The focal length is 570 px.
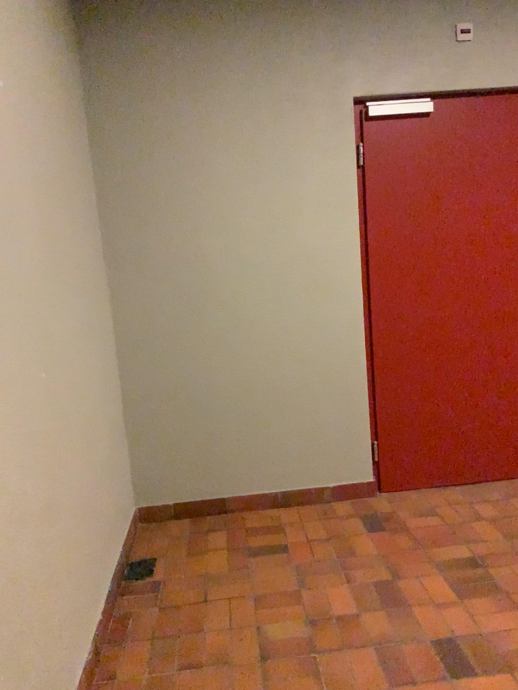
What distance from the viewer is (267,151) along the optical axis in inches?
117

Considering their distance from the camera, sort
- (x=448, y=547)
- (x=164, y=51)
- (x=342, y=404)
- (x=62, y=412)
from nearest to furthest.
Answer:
1. (x=62, y=412)
2. (x=448, y=547)
3. (x=164, y=51)
4. (x=342, y=404)

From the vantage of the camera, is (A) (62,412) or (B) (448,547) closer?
(A) (62,412)

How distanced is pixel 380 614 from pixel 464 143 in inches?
93.2

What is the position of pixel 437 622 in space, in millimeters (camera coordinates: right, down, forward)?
(673, 1071, 2150)

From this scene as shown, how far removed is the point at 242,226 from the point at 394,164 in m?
0.88

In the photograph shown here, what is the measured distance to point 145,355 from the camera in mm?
3076

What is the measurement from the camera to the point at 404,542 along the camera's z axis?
275 cm

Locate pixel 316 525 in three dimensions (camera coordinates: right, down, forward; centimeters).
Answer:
(30, 98, 299)

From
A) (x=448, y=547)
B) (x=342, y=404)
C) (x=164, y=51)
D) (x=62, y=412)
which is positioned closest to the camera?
(x=62, y=412)

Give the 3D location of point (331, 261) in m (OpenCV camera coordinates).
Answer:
(0.40, -0.41, 3.08)

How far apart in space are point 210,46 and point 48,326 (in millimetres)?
1796

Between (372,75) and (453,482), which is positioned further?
(453,482)

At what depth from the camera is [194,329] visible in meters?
3.08

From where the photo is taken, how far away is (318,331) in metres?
3.13

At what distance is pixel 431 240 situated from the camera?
3.13m

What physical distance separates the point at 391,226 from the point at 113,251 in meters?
1.49

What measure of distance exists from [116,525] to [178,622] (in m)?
0.58

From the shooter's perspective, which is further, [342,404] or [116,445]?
[342,404]

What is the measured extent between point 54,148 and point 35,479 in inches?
48.7

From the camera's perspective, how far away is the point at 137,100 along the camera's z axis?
290 centimetres

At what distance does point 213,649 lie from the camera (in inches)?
82.7

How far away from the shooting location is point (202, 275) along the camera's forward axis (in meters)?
3.05
